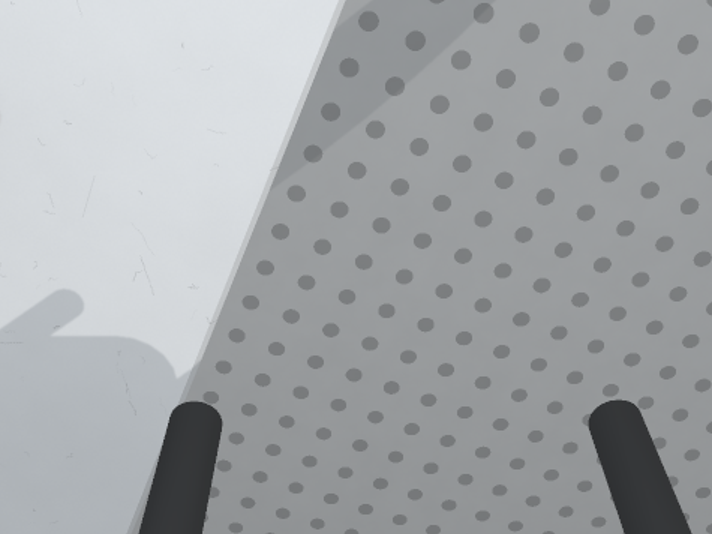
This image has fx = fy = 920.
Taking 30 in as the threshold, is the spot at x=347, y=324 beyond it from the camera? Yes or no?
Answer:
yes
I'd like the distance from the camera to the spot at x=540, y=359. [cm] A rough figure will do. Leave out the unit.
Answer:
129
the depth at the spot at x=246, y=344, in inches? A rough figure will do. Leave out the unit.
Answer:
50
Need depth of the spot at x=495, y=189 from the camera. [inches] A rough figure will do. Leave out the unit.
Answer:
46
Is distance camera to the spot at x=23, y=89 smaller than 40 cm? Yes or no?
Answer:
yes
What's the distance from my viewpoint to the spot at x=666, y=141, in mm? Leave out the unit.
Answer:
1131
